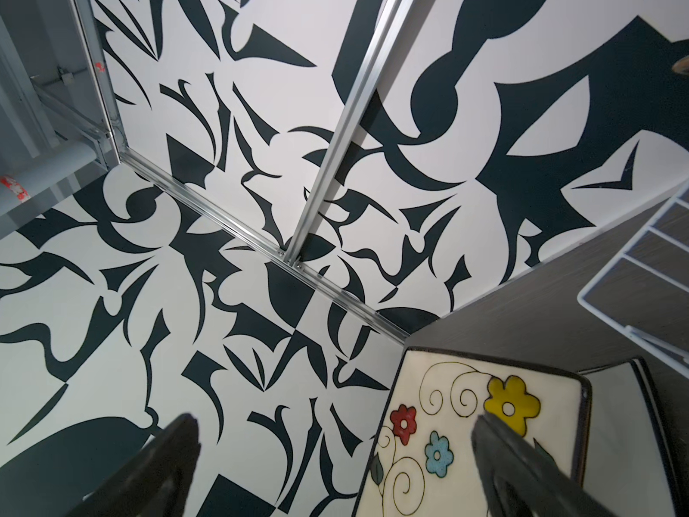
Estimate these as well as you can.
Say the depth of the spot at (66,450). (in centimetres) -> about 49.2 cm
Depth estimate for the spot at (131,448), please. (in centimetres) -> about 52.8 cm
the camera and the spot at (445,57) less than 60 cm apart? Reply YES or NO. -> YES
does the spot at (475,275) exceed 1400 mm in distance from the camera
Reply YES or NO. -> NO
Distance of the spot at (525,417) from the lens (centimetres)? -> about 22.1 cm
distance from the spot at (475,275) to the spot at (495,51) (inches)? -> about 15.2 in
